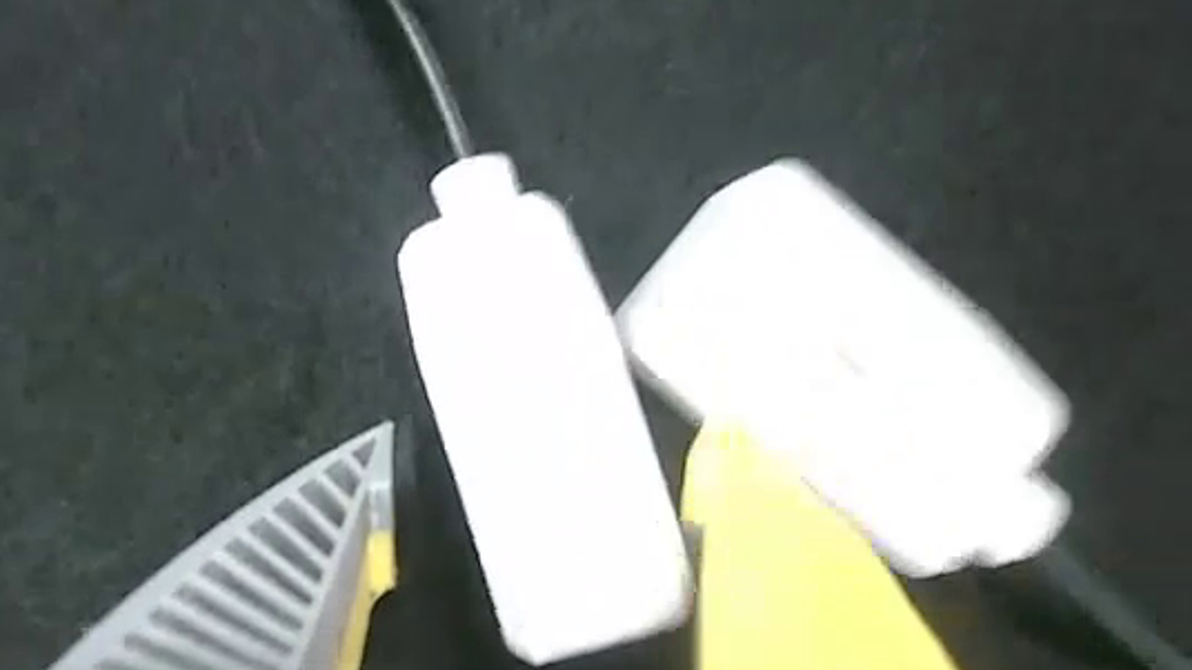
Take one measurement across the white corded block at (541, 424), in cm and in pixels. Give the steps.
True span ≈ 5.2 cm
Opposite edges: (460, 163), (610, 644)
Span in the image = √((610 − 460)² + (644 − 163)²) = 504 px
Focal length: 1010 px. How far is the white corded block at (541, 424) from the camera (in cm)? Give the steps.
Depth = focal length × true span ÷ span in the image = 1010 × 5.2 ÷ 504 = 10.4 cm
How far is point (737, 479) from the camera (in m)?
0.12
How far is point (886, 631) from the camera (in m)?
0.09
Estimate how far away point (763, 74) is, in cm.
12.7
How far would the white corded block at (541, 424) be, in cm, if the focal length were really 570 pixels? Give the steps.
Depth = focal length × true span ÷ span in the image = 570 × 5.2 ÷ 504 = 5.9 cm
